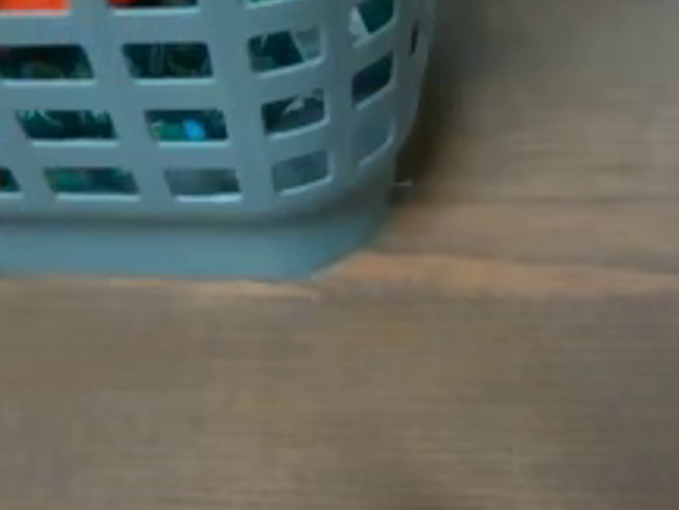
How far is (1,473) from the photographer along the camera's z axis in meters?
0.31

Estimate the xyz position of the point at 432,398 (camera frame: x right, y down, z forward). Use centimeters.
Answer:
(2.9, 4.2, 30.7)

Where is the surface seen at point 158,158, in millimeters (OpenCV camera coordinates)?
(-50, -28, 299)

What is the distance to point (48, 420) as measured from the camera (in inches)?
12.61

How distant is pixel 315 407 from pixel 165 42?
0.374 ft

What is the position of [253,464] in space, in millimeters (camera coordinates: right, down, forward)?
(-22, 57, 300)

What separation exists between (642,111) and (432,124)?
84 mm

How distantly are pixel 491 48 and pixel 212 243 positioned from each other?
0.554 ft

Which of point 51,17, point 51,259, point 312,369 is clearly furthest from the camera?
point 51,259

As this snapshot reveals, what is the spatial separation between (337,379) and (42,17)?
0.13 metres

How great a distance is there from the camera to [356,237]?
35.1 centimetres

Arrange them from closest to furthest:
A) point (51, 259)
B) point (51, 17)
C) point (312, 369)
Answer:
1. point (51, 17)
2. point (312, 369)
3. point (51, 259)

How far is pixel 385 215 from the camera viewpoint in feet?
1.18

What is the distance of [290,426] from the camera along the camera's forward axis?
1.006ft

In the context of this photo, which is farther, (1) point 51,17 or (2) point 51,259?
(2) point 51,259

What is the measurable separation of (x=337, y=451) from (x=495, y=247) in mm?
93

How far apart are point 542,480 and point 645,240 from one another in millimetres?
101

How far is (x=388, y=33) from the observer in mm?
287

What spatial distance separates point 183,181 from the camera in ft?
1.02

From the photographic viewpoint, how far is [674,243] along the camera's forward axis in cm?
33.8

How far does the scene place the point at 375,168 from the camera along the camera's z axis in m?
0.32
